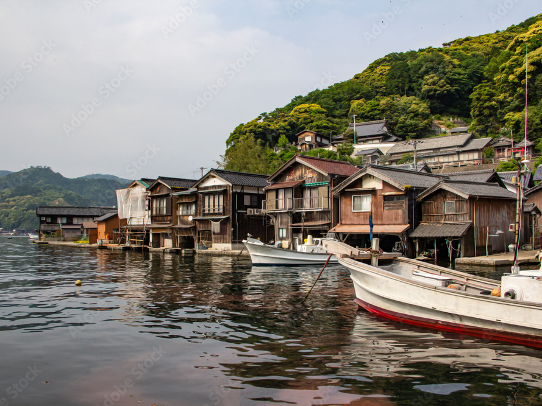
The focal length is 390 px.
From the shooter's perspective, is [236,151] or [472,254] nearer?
[472,254]

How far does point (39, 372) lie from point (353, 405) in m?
6.58

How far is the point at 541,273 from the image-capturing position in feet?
32.2

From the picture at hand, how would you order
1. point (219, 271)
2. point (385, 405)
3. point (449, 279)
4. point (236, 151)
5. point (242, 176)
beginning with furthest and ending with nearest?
point (236, 151)
point (242, 176)
point (219, 271)
point (449, 279)
point (385, 405)

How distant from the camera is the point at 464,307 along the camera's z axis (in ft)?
33.9

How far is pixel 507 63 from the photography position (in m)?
63.8

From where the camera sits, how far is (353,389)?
24.1 feet

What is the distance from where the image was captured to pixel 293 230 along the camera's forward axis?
37.9m

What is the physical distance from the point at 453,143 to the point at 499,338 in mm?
60862

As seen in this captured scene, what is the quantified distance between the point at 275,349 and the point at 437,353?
3.78 m

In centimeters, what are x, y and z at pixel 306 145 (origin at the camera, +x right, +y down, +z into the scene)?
(672, -1109, 7538)

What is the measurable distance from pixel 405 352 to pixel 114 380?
6.56 meters

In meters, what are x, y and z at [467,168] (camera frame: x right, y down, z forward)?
(23.27, -4.05, 47.24)

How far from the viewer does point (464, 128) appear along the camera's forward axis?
7661 cm

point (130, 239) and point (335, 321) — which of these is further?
point (130, 239)

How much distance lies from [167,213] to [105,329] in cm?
3877

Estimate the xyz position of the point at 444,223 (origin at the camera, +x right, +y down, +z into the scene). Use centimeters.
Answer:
(1257, 150, 2898)

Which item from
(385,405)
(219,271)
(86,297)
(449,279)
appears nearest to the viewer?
(385,405)

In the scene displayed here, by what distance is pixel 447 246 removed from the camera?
31212 mm

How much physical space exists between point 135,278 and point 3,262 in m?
18.5

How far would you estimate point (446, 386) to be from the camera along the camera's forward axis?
7501mm

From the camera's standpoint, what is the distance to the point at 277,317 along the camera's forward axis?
12.9 meters

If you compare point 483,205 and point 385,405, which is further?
point 483,205
